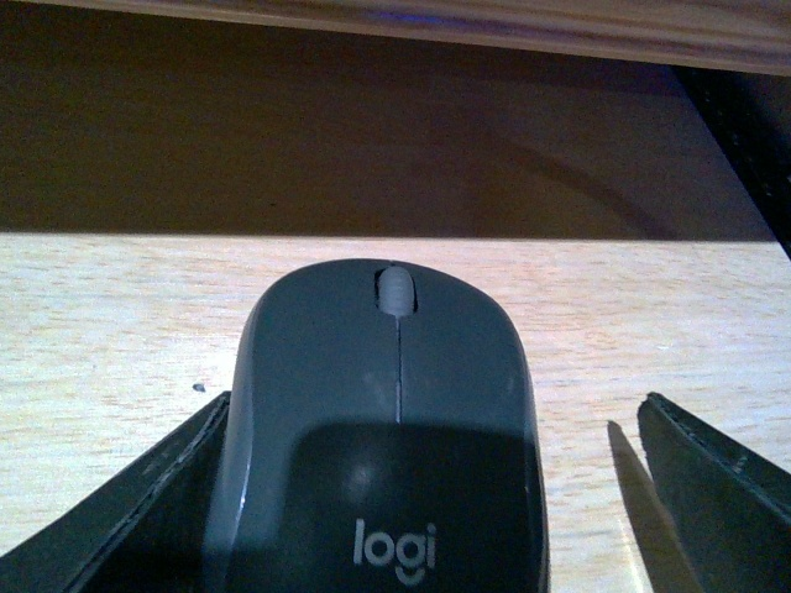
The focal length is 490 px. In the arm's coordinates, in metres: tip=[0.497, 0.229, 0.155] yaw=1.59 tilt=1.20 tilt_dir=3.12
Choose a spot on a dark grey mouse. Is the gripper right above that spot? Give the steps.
Dark grey mouse: pixel (382, 421)
Going straight down, the gripper lands at: (434, 412)
Error right in the image ≈ -0.012 m
Error up in the image ≈ -0.011 m
Image right, in the arm's axes = (cos(yaw), sin(yaw)) = (cos(1.59), sin(1.59)) = (-0.019, 1.000)
Image up, in the arm's axes = (-sin(yaw), cos(yaw)) = (-1.000, -0.019)
Move = error right × image right + error up × image up = -0.012 × (-0.019, 1.000) + (-0.011) × (-1.000, -0.019) = (0.011, -0.012) m
New position = tip + move = (0.497, 0.229) + (0.011, -0.012) = (0.508, 0.217) m
Length of the move = √(0.011² + (-0.012)²) = 0.016 m
Lined up (within 0.02 m)? 0.016 < 0.02, so yes
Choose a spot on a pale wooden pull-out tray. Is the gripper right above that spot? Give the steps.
Pale wooden pull-out tray: pixel (110, 309)
Going straight down, the gripper lands at: (434, 412)
Error right in the image ≈ -0.074 m
Error up in the image ≈ 0.023 m
Image right, in the arm's axes = (cos(yaw), sin(yaw)) = (cos(1.59), sin(1.59)) = (-0.019, 1.000)
Image up, in the arm's axes = (-sin(yaw), cos(yaw)) = (-1.000, -0.019)
Move = error right × image right + error up × image up = -0.074 × (-0.019, 1.000) + 0.023 × (-1.000, -0.019) = (-0.022, -0.074) m
New position = tip + move = (0.497, 0.229) + (-0.022, -0.074) = (0.475, 0.155) m
Length of the move = √((-0.022)² + (-0.074)²) = 0.077 m
Lined up (within 0.02 m)? 0.077 ≥ 0.02, so no
